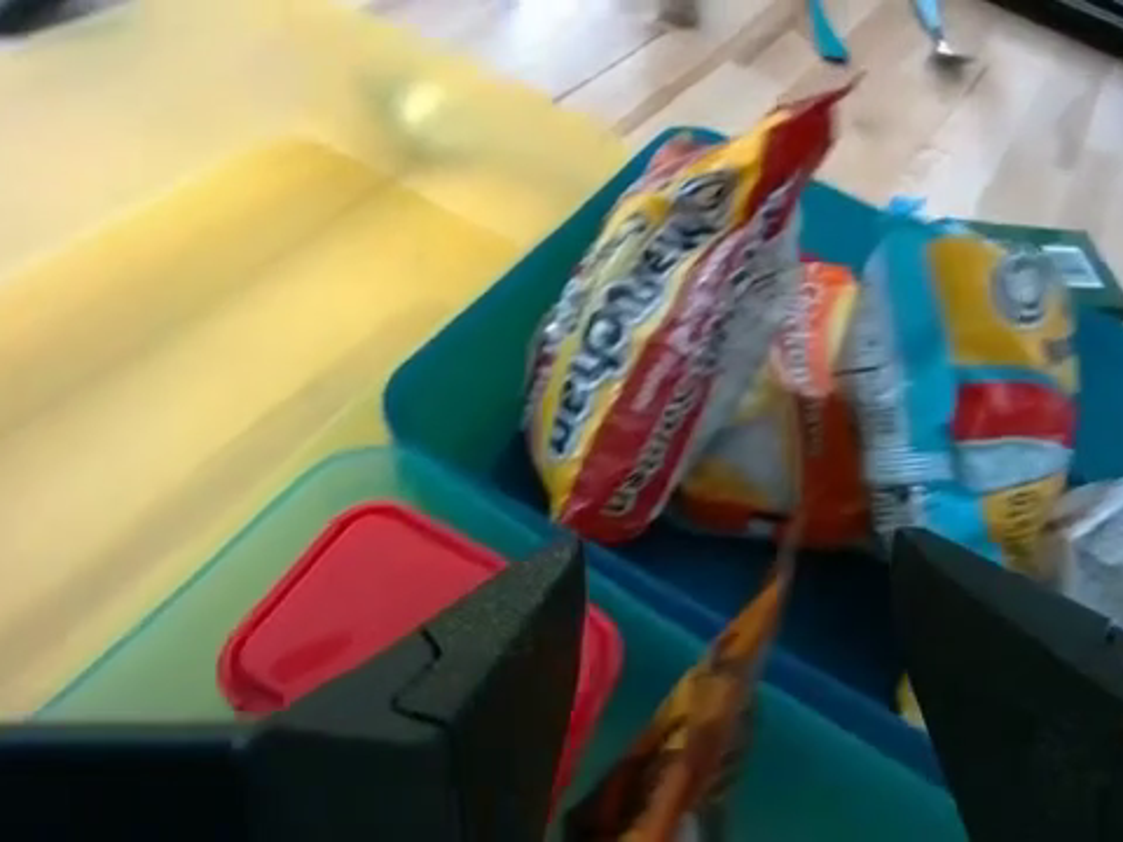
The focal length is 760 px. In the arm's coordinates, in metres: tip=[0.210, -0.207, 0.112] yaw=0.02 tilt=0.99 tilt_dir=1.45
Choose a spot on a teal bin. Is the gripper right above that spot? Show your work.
Teal bin: at (852, 728)
Where the gripper would land: (655, 694)
Offset right in the picture ~ 0.040 m
Offset up in the picture ~ -0.008 m
Picture right, in the arm's axes = (cos(yaw), sin(yaw)) = (cos(0.02), sin(0.02)) = (1.000, 0.020)
Picture up, in the arm's axes = (-sin(yaw), cos(yaw)) = (-0.020, 1.000)
Move = offset right * picture right + offset up * picture up = 0.040 * (1.000, 0.020) + (-0.008) * (-0.020, 1.000) = (0.040, -0.007) m
New position = tip + move = (0.210, -0.207) + (0.040, -0.007) = (0.250, -0.214) m
Length of the move = sqrt(0.040**2 + (-0.007)**2) = 0.041 m
Lined up (within 0.02 m)? 0.041 >= 0.02, so no
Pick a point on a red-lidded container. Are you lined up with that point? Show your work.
Red-lidded container: at (361, 613)
Where the gripper would land: (655, 694)
Offset right in the picture ~ -0.059 m
Offset up in the picture ~ 0.004 m
Picture right, in the arm's axes = (cos(yaw), sin(yaw)) = (cos(0.02), sin(0.02)) = (1.000, 0.020)
Picture up, in the arm's axes = (-sin(yaw), cos(yaw)) = (-0.020, 1.000)
Move = offset right * picture right + offset up * picture up = -0.059 * (1.000, 0.020) + 0.004 * (-0.020, 1.000) = (-0.059, 0.003) m
New position = tip + move = (0.210, -0.207) + (-0.059, 0.003) = (0.151, -0.204) m
Length of the move = sqrt((-0.059)**2 + 0.003**2) = 0.059 m
Lined up (within 0.02 m)? 0.059 >= 0.02, so no
